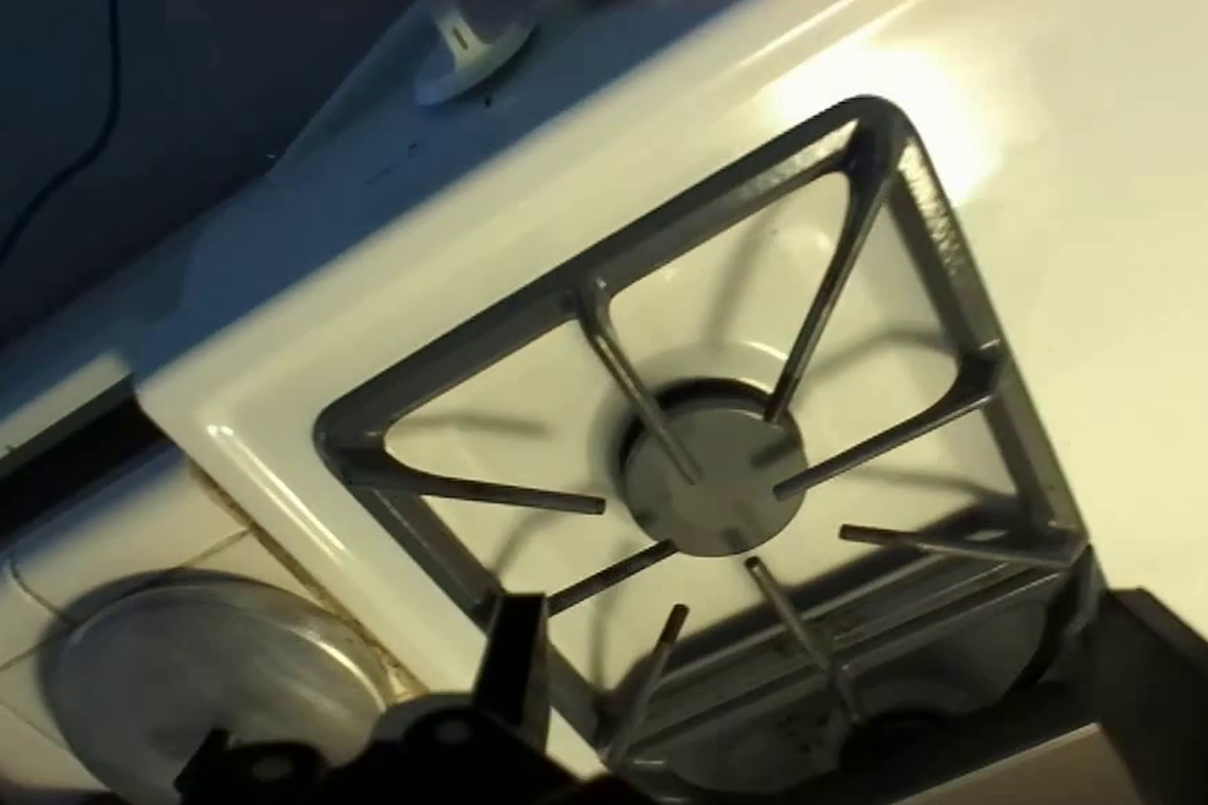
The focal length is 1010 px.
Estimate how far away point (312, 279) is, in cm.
37.0
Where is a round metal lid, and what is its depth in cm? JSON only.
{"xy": [203, 656], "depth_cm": 43.7}
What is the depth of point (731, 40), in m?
0.333
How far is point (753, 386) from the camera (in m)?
0.434
